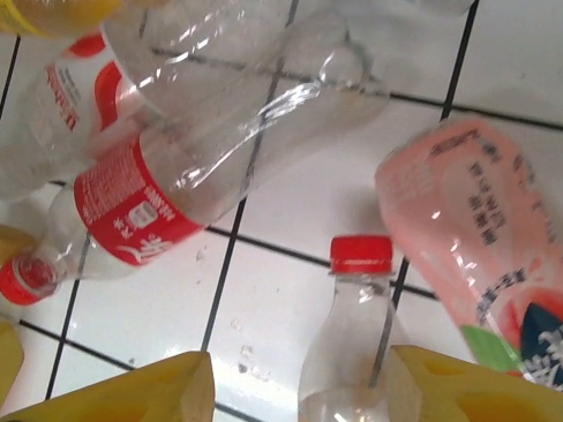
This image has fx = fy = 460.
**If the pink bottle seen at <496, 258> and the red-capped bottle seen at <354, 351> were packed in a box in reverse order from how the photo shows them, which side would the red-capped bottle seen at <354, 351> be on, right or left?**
right

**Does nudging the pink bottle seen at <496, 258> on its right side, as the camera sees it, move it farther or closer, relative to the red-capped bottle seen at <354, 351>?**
closer

